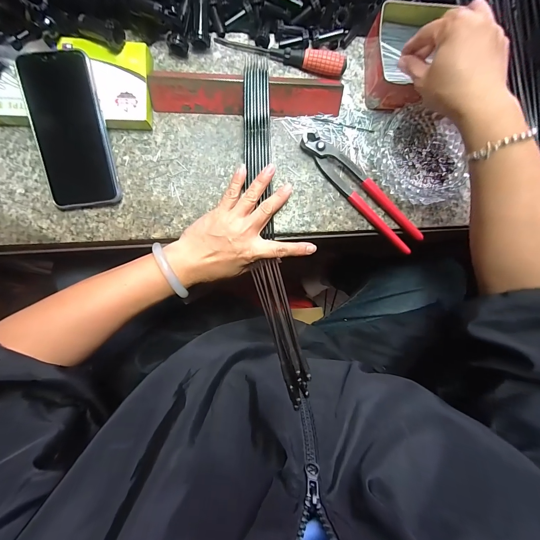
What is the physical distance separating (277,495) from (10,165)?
16.86 inches

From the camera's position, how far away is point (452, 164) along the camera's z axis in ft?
1.150

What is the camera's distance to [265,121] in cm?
31.9

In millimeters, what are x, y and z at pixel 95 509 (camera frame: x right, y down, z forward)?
(-101, 139, 157)

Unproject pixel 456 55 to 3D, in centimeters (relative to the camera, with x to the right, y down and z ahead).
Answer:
(17.0, -19.6, 24.6)

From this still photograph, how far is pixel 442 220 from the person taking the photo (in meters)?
0.364

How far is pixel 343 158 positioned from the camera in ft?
1.110

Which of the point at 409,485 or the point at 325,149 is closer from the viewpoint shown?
the point at 409,485

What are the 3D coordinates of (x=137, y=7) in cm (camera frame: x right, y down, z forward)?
(-14.7, -29.1, 29.9)

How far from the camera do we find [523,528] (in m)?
0.147

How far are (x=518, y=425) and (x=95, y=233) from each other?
0.438 metres

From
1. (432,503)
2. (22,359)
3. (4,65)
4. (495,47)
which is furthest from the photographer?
(4,65)

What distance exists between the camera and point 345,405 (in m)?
0.232

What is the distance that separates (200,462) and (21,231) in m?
0.326

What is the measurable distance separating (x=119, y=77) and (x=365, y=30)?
1.029 ft

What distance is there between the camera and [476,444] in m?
0.188

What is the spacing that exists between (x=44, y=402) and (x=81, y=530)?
0.412ft

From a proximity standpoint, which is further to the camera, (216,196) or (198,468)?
(216,196)

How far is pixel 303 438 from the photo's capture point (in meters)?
0.197

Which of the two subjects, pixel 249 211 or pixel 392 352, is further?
pixel 392 352

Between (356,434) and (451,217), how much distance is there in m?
0.310

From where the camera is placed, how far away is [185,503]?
0.161m

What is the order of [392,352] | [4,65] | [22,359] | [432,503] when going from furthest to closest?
[392,352], [4,65], [22,359], [432,503]
